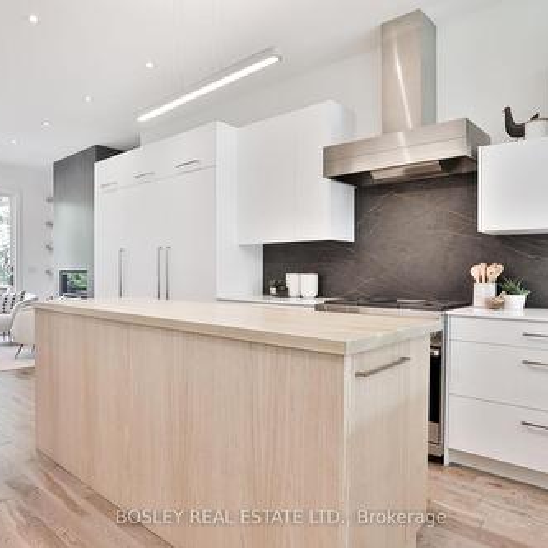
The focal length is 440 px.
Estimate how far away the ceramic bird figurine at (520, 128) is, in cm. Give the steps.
Opposite edges: (504, 118), (540, 118)
Real span ≈ 21.1 cm
Span in pixels = 540 - 504 = 36 px
Distance = focal length * real span / span in pixels = 440 * 21.1 / 36 = 257.9 cm
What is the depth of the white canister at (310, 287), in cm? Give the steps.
Opposite edges: (308, 272), (308, 298)
Real span ≈ 21.2 cm
Span in pixels = 298 - 272 = 26 px
Distance = focal length * real span / span in pixels = 440 * 21.2 / 26 = 358.8 cm
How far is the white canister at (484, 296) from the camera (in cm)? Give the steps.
Opposite edges: (484, 282), (484, 307)
Real span ≈ 14.8 cm
Span in pixels = 307 - 282 = 25 px
Distance = focal length * real span / span in pixels = 440 * 14.8 / 25 = 260.5 cm
